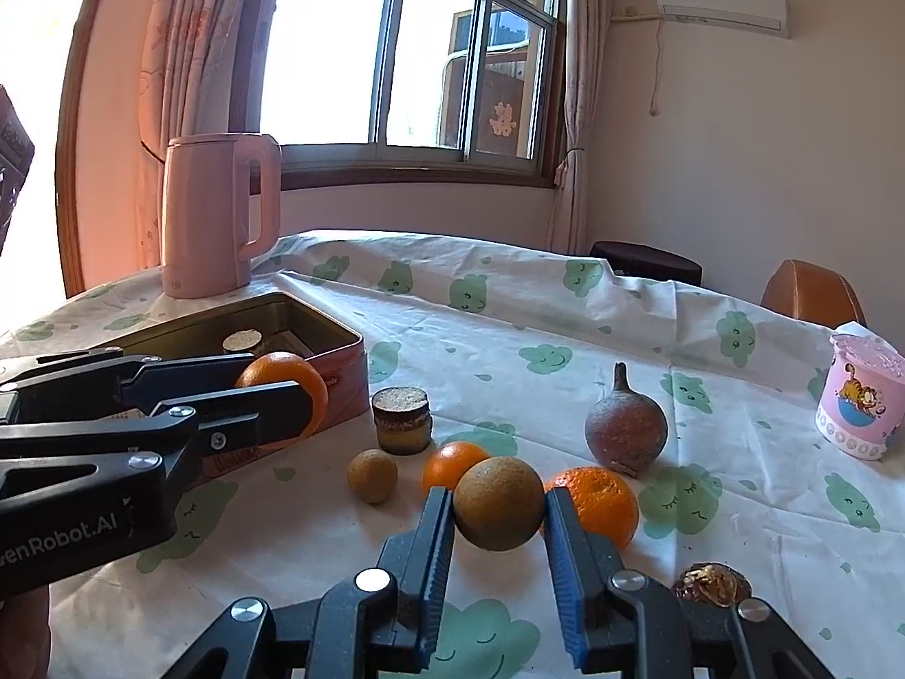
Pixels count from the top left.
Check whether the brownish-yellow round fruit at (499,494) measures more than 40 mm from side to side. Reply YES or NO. NO
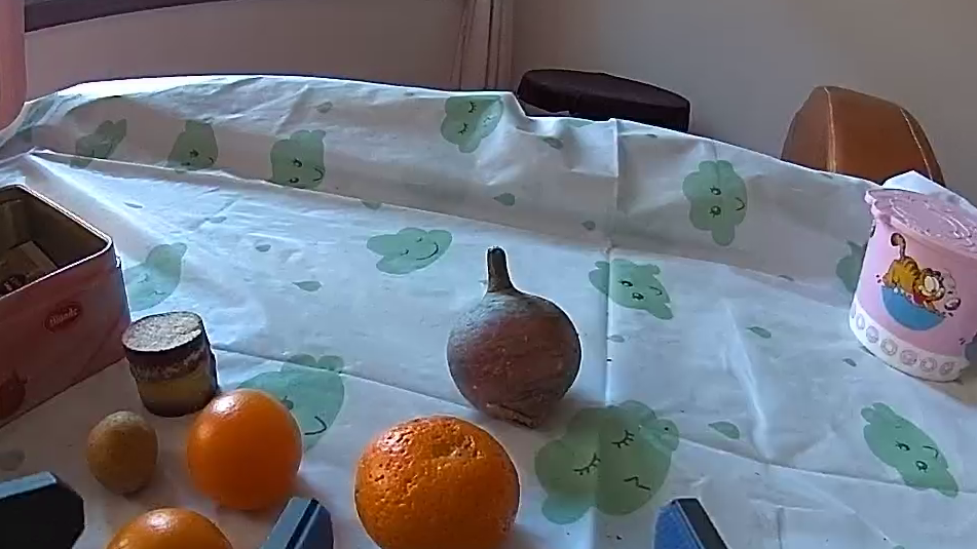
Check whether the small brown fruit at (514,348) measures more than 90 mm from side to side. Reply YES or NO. NO
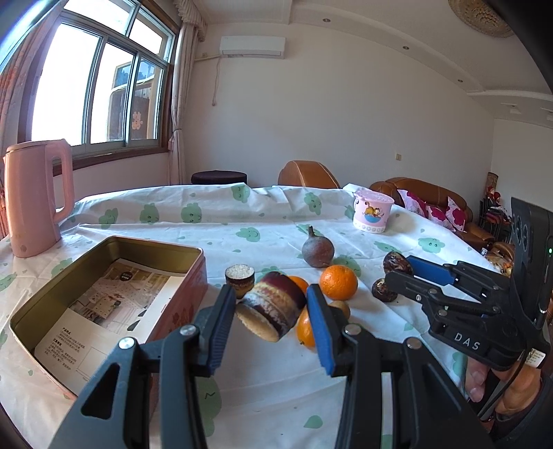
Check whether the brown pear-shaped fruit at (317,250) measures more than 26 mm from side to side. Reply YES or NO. YES
